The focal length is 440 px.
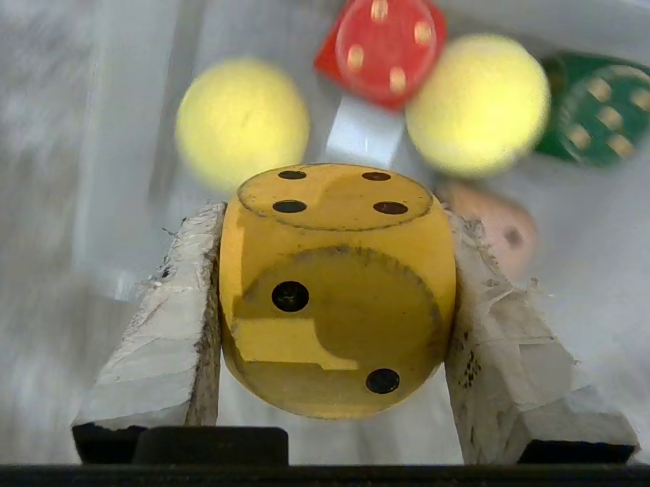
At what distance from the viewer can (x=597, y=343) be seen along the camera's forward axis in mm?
325

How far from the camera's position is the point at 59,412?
319 mm

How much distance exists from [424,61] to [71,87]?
19.6cm

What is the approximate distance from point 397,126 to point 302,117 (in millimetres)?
71

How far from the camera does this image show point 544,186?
27.7 centimetres

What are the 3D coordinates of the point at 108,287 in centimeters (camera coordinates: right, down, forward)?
(-14.8, 3.0, 28.5)

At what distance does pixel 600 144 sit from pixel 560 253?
0.096 meters

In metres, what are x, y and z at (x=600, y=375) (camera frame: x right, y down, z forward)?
(0.201, 0.097, 0.334)

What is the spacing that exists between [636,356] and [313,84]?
300 millimetres

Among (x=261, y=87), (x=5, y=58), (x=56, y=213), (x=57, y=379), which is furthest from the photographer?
(x=57, y=379)

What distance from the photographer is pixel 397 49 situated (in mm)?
197

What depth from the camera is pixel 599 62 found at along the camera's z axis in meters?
0.217

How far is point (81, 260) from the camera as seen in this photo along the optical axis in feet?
0.910

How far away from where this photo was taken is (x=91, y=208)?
266 mm

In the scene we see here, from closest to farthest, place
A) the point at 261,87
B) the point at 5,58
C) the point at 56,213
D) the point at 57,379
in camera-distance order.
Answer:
the point at 261,87 < the point at 5,58 < the point at 56,213 < the point at 57,379

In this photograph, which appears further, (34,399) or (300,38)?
(34,399)

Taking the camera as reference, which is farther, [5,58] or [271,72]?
[5,58]

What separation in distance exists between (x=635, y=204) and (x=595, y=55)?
11.3 cm

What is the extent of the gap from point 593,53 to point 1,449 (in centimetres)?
48.5

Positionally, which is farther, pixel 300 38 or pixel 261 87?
pixel 300 38

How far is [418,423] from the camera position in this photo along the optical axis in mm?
341

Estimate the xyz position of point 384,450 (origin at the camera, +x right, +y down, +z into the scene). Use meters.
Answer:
(0.047, 0.165, 0.349)

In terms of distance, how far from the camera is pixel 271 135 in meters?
0.202
